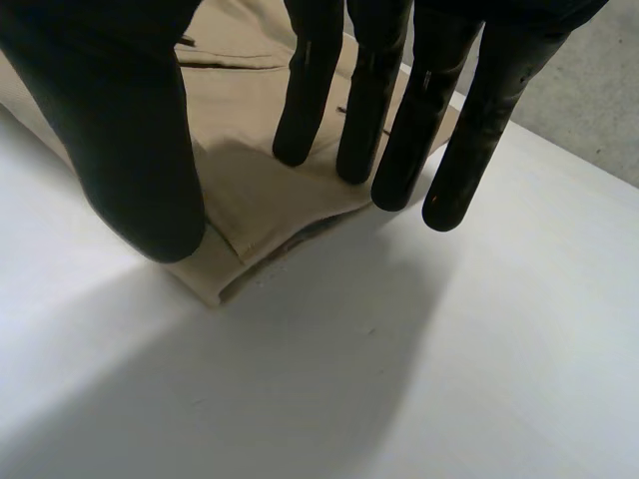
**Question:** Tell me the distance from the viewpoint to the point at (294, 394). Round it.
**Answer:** Looks like 17 cm.

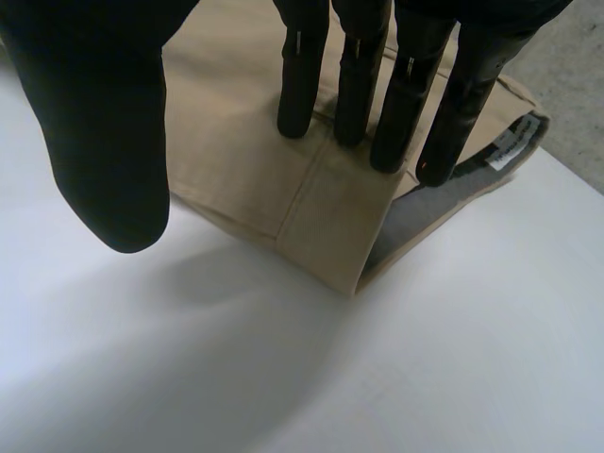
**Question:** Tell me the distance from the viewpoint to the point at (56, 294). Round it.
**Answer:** Looks like 18 cm.

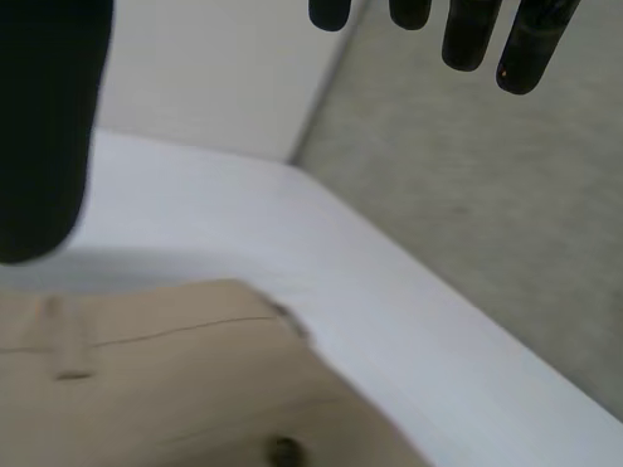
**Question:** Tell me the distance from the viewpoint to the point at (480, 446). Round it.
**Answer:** Looks like 44 cm.

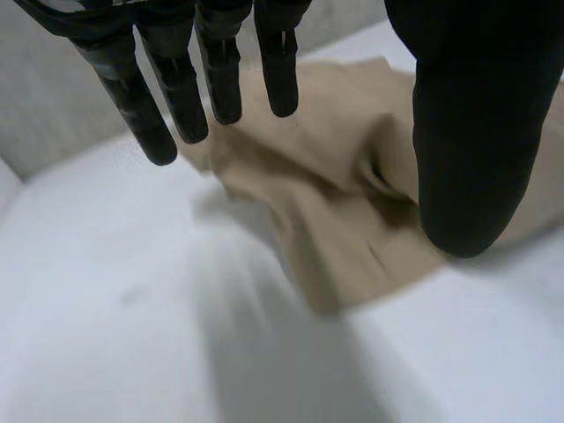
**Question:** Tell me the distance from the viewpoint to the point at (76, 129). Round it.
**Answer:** Looks like 73 cm.

